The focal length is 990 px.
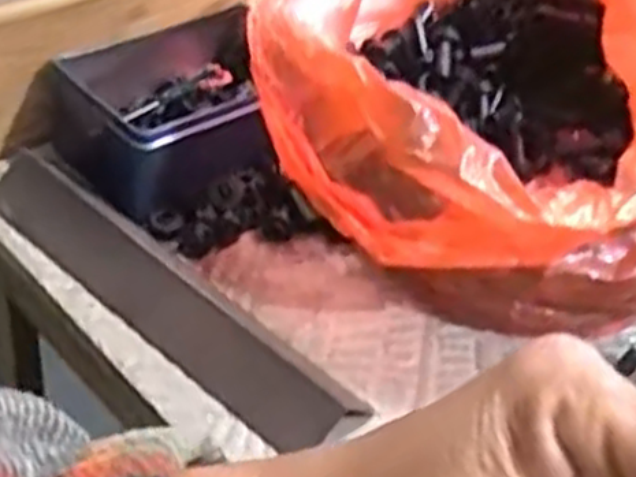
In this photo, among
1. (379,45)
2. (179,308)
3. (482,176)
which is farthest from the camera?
(379,45)

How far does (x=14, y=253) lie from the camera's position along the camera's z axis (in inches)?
20.83

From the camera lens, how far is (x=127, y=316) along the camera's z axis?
50.0cm

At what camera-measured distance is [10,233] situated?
1.757ft

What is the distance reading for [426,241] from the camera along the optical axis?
18.80 inches

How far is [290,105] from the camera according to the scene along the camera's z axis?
1.645 feet

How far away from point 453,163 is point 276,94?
10.3 centimetres

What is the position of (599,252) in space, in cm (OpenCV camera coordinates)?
(14.1, 0.7, 50.1)

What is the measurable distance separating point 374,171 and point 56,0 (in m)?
0.205

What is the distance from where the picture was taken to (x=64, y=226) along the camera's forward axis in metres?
0.524

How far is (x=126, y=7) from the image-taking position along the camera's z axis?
23.12 inches

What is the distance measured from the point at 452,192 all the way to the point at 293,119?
0.093 meters

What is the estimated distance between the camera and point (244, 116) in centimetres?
55.3

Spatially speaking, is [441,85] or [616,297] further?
[441,85]

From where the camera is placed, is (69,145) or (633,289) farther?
(69,145)

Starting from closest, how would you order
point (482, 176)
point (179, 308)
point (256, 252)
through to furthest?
point (482, 176) < point (179, 308) < point (256, 252)

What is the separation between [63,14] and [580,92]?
0.325 meters

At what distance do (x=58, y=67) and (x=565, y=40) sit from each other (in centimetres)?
32.5

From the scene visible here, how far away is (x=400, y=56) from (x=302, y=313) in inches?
7.89

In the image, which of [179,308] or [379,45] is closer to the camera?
[179,308]

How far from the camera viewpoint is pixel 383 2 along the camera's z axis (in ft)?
2.107

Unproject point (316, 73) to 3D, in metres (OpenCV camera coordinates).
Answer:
(-0.001, -0.081, 0.479)

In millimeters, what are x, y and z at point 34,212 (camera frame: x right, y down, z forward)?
(-154, -14, 533)
